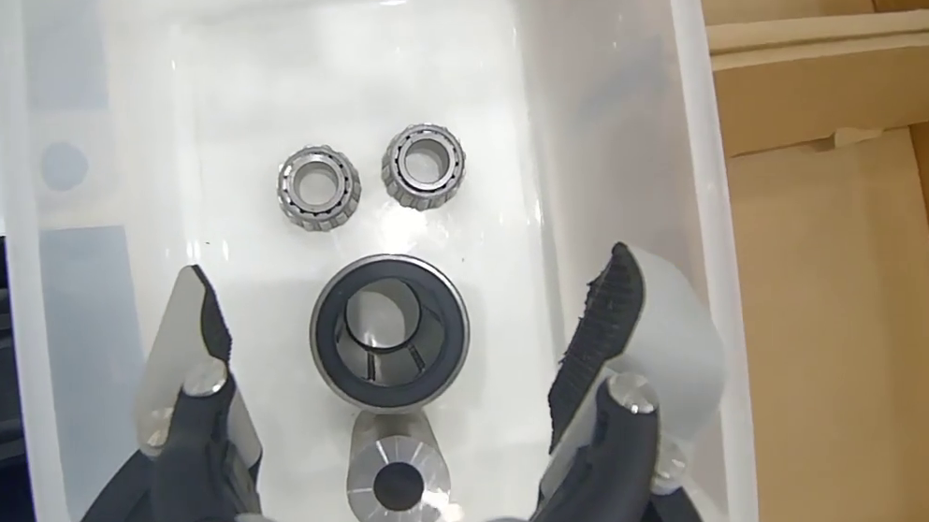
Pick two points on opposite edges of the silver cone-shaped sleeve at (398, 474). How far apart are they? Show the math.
Actual size ~ 3.6 cm
Endpoints: (348, 474), (448, 474)
Apparent size = 448 - 348 = 100 px
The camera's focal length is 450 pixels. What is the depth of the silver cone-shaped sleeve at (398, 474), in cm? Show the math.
Distance = focal length * actual size / apparent size = 450 * 3.6 / 100 = 16.2 cm
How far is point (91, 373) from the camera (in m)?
0.13
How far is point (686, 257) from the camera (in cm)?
12.9
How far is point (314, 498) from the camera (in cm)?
20.7
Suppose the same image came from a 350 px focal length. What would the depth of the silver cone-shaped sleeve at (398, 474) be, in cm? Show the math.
Distance = focal length * actual size / apparent size = 350 * 3.6 / 100 = 12.6 cm
